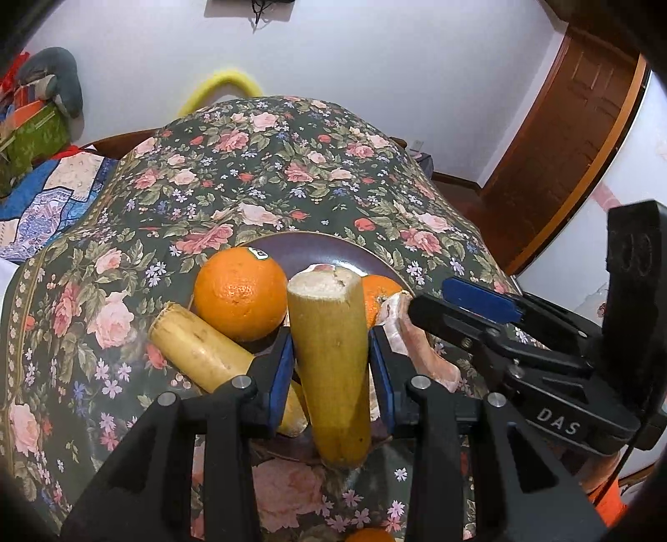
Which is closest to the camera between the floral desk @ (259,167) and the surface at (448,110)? the floral desk @ (259,167)
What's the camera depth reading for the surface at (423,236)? 12.7 in
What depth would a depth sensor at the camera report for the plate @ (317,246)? 9.3 in
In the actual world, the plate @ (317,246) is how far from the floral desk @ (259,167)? 8.8 in
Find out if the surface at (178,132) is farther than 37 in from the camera nope
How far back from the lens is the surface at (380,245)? 10.9 in
